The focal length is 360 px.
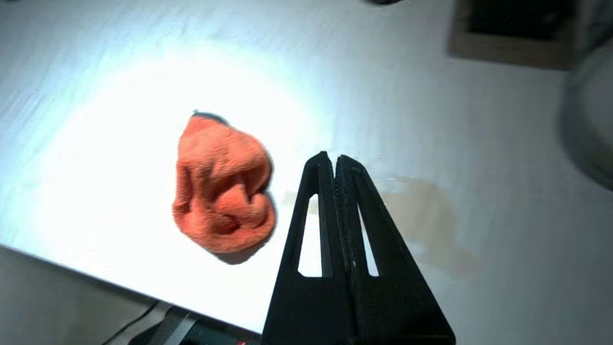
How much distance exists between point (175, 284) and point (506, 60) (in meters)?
0.468

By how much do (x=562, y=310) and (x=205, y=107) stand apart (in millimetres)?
452

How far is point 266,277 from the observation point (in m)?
0.371

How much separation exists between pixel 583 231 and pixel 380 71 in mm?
283

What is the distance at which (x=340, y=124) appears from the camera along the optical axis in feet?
1.436

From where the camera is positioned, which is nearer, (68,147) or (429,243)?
(429,243)

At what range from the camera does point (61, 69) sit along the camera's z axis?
0.542m

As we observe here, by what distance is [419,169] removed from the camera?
40.0cm

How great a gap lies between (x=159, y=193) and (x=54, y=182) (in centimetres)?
14.9

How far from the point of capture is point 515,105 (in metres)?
0.415

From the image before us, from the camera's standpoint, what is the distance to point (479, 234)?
0.362 metres

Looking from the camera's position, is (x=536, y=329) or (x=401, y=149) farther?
(x=401, y=149)

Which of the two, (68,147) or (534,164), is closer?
(534,164)

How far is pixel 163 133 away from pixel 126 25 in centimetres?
22.5

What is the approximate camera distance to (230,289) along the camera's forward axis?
0.371m

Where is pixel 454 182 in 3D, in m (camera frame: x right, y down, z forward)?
(0.160, 0.011, 0.388)

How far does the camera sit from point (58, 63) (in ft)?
1.803

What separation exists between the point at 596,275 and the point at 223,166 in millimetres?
371

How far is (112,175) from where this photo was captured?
17.72 inches

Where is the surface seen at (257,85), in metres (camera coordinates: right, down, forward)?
(-0.066, -0.114, 0.479)

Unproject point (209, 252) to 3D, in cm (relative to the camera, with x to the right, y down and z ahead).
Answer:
(-10.7, 8.8, 39.1)
